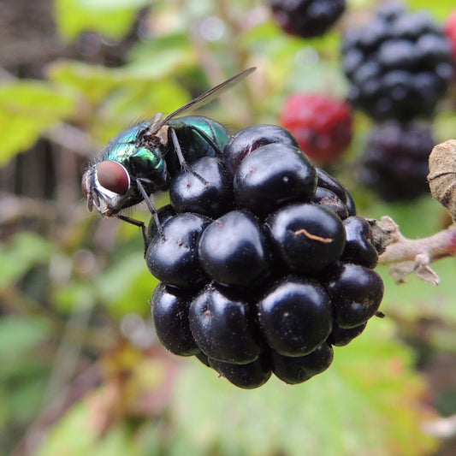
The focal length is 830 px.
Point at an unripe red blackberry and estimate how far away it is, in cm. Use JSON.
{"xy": [318, 125], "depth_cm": 10.7}
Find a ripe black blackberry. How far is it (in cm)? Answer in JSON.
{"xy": [262, 263], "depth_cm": 5.7}
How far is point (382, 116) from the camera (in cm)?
10.1
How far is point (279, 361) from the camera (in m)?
0.06
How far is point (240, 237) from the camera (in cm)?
5.7
